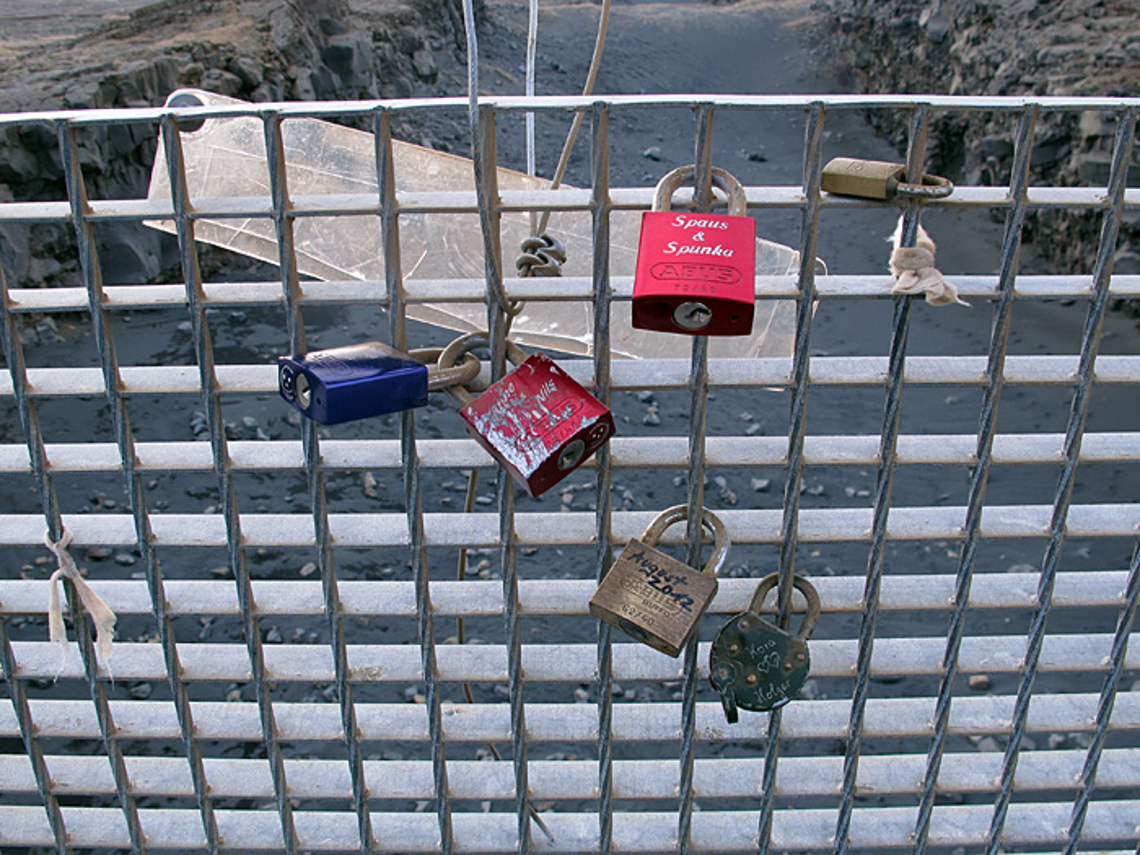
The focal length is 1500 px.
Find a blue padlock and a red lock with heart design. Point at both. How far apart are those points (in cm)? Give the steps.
Blue padlock: at (363, 380), depth ≈ 49.9 cm
Red lock with heart design: at (533, 417), depth ≈ 50.8 cm
Difference in the image plane ≈ 5.8 cm
Depth difference = 50.8 - 49.9 = 0.9 cm
Distance = √(difference in the image plane² + depth difference²) = √(5.8² + 0.9²) = 5.9 cm
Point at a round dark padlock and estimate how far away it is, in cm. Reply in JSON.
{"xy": [761, 655], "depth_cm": 55.1}
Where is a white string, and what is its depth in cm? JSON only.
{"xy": [85, 600], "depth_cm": 57.3}
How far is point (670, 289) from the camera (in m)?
0.48
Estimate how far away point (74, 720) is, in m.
0.62
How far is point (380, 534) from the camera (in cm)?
57.9
